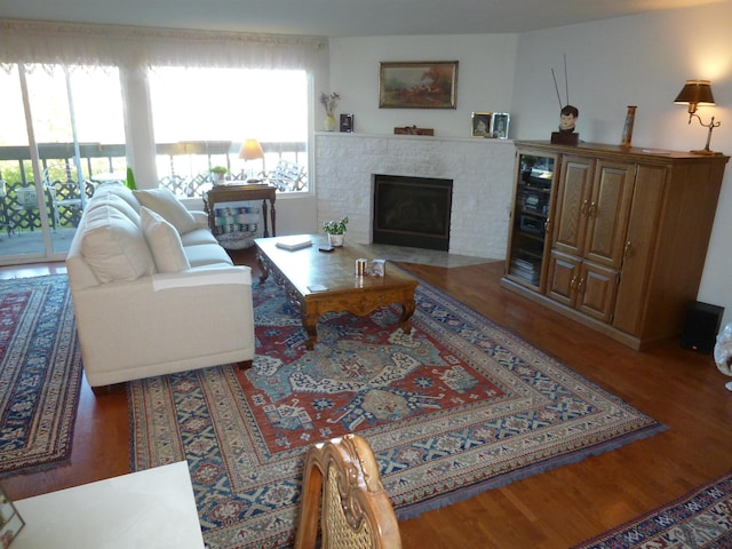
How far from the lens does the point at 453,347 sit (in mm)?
3756

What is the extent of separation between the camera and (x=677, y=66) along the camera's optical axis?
156 inches

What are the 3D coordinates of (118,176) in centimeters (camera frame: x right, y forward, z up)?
(-274, 575, 108)

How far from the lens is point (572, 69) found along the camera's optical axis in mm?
4938

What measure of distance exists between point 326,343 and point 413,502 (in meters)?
1.64

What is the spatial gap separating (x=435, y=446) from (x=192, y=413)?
4.37 ft

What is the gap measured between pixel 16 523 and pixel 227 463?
4.46 feet

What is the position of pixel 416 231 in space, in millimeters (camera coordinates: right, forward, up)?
(637, 6512, 537)

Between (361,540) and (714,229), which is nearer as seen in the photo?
(361,540)

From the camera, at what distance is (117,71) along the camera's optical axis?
17.8 ft

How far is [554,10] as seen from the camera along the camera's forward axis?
13.8 feet

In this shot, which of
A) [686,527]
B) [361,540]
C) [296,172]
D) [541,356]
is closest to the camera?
[361,540]

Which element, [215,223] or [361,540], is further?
[215,223]

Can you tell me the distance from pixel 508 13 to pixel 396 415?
353 centimetres

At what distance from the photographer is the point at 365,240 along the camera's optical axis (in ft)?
21.8

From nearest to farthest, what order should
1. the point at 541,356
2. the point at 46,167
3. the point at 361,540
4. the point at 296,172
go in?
the point at 361,540 → the point at 541,356 → the point at 46,167 → the point at 296,172

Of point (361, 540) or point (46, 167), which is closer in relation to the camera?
point (361, 540)

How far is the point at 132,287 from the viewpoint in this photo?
289 centimetres

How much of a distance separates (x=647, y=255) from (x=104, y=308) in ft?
11.5

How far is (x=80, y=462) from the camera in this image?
8.16 ft

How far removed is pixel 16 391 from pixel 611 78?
5039 mm

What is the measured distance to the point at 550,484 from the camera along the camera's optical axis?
241 centimetres

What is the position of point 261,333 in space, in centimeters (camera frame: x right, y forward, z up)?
(-78, 390, -44)
